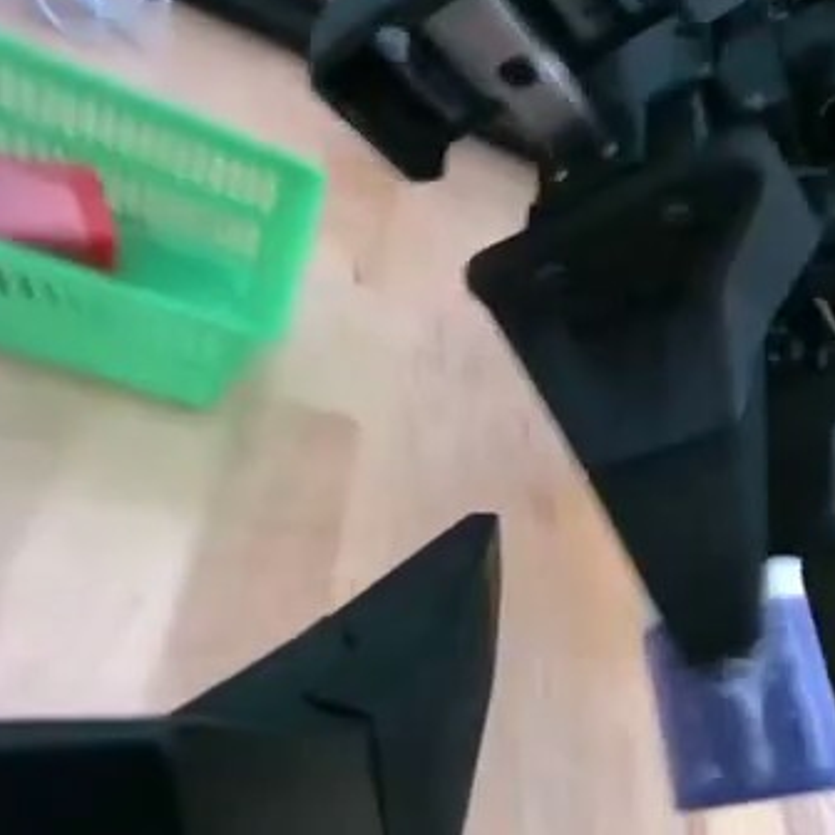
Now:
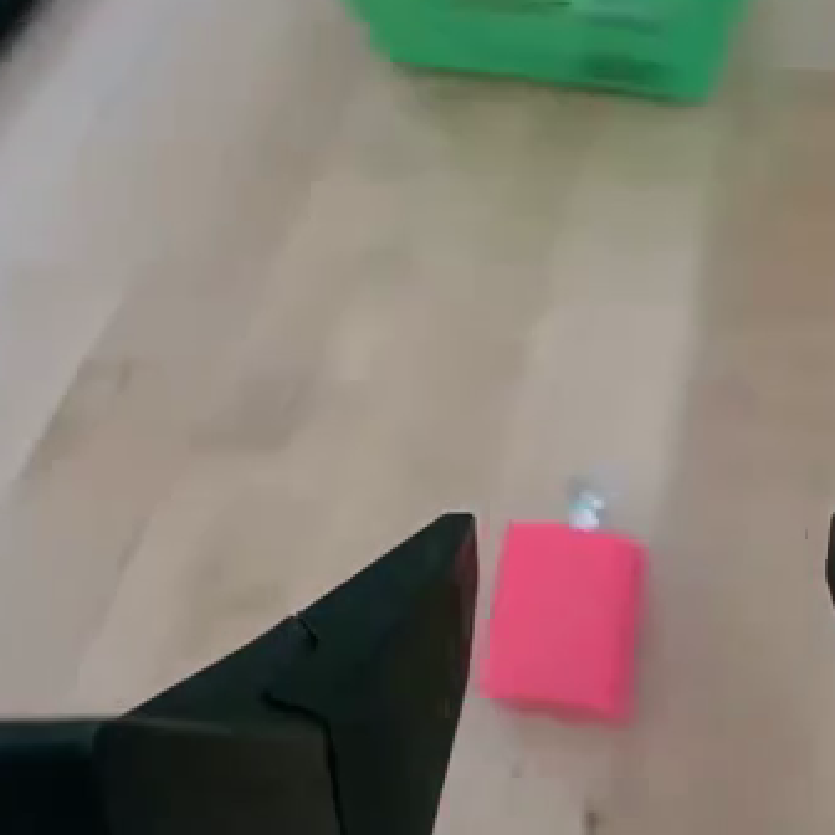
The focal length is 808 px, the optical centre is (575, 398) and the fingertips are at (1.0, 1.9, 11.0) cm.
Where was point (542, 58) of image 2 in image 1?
[54, 346]
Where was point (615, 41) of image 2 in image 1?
[136, 349]
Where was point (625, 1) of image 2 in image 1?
[158, 324]
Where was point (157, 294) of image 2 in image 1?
out of view
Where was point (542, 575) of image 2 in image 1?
out of view
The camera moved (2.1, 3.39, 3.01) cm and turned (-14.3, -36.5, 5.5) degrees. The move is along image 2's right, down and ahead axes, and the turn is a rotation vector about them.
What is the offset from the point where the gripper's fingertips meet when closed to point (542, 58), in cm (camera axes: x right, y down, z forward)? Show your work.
Same point in image 1: (54, 346)
Lens distortion: small
With the camera's turn undone = (54, 346) rotated by (14.3, 36.5, -5.5) degrees = (610, 177)
Shift in y = 177 − 58 = 119 px
Pixels from centre = 177 − 398 = -221 px
Depth = (focal length × move down − pixels from centre × move ahead) ÷ shift = (808 × 3.39 − (-221) × 3.01) ÷ 119 = (2739.12 − (-665.21)) ÷ 119 = 3404.33 ÷ 119 = 28.6 cm
Right of the camera = (x − centre x) × depth ÷ focal length = (542 − 575) × 28.6 ÷ 808 = -1.2 cm
Down from the camera = (y − centre y) × depth ÷ focal length = (58 − 398) × 28.6 ÷ 808 = -12.0 cm
Offset = (right, down, depth) − fingertips = (-1.2, -12.0, 28.6) − (1.0, 1.9, 11.0) = (-2.2, -13.9, 17.6) cm
Between the fingers? no
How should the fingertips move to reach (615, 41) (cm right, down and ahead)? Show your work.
Same point in image 1: (136, 349)
Lens distortion: small
With the camera's turn undone = (136, 349) rotated by (14.3, 36.5, -5.5) degrees = (672, 167)
Shift in y = 167 − 41 = 126 px
Pixels from centre = 167 − 398 = -231 px
Depth = (focal length × move down − pixels from centre × move ahead) ÷ shift = (808 × 3.39 − (-231) × 3.01) ÷ 126 = (2739.12 − (-695.31)) ÷ 126 = 3434.43 ÷ 126 = 27.3 cm
Right of the camera = (x − centre x) × depth ÷ focal length = (615 − 575) × 27.3 ÷ 808 = 1.4 cm
Down from the camera = (y − centre y) × depth ÷ focal length = (41 − 398) × 27.3 ÷ 808 = -12.1 cm
Offset = (right, down, depth) − fingertips = (1.4, -12.1, 27.3) − (1.0, 1.9, 11.0) = (0.4, -14.0, 16.3) cm
Between the fingers? no
